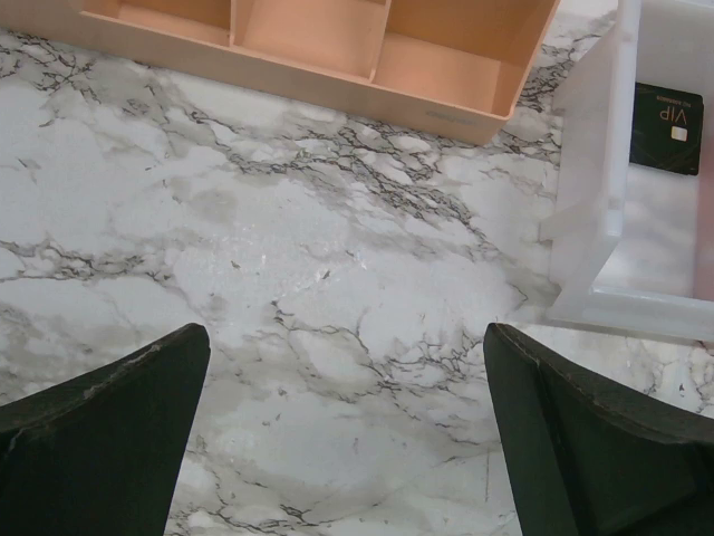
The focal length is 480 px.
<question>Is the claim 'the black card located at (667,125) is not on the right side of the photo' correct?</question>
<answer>no</answer>
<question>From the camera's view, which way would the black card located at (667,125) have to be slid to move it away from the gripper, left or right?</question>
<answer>right</answer>
